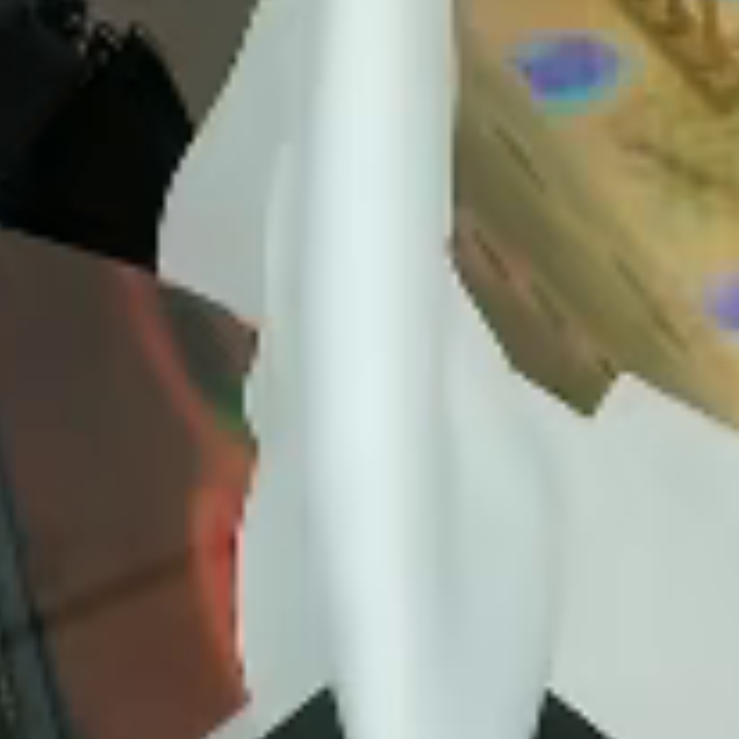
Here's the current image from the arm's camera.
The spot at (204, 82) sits 100 cm from the camera.
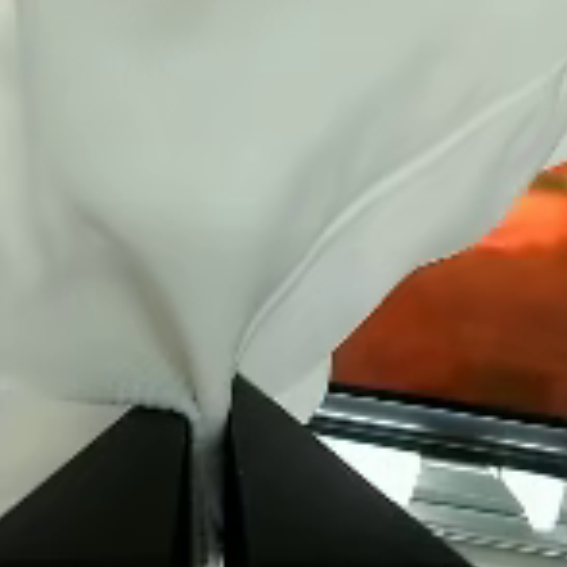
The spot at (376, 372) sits 41 cm from the camera.
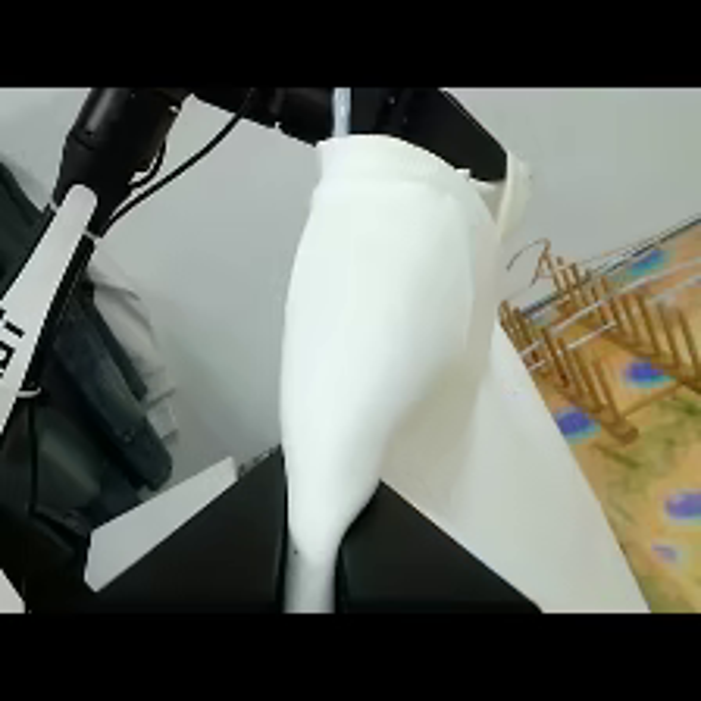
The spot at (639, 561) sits 64 cm from the camera.
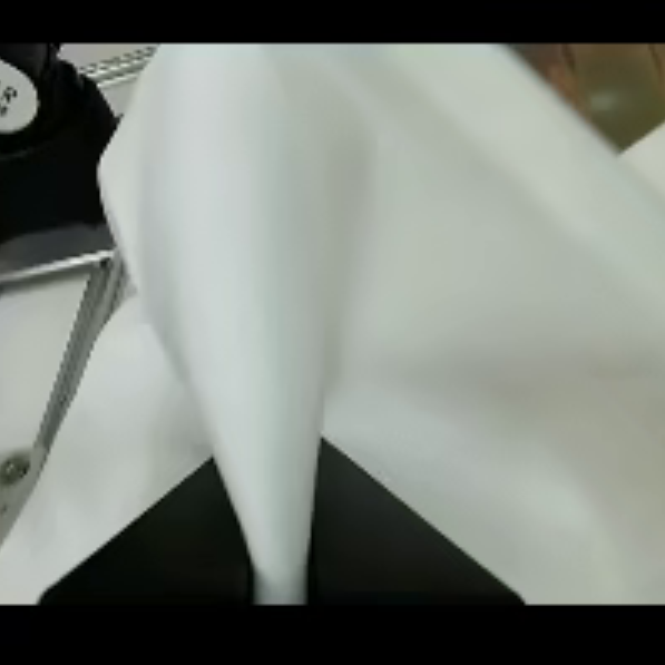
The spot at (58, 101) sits 58 cm from the camera.
